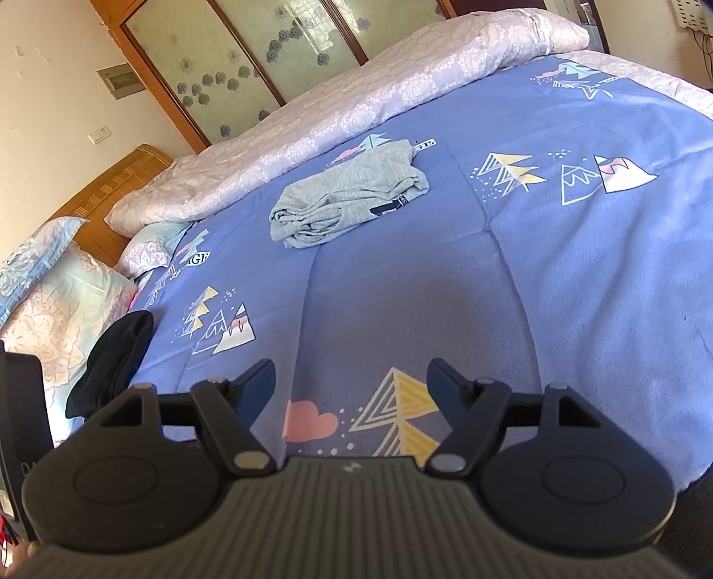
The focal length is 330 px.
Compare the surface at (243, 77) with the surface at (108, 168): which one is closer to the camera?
The surface at (108, 168).
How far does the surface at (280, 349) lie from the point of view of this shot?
14.9 inches.
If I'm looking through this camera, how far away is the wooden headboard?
48.6 inches.
